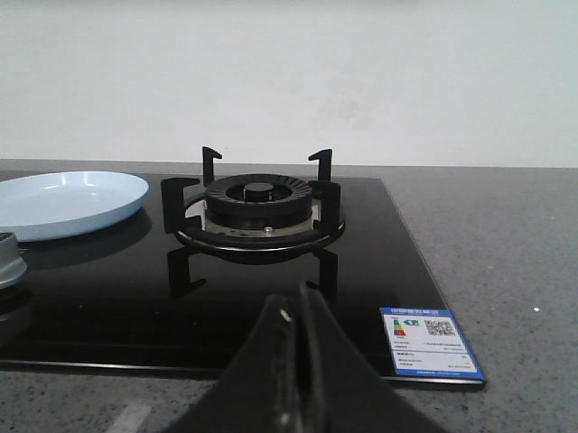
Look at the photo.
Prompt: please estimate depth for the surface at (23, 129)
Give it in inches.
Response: 29.1 inches

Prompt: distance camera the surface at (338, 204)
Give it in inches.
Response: 15.6 inches

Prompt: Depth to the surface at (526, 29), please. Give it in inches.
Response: 25.5 inches

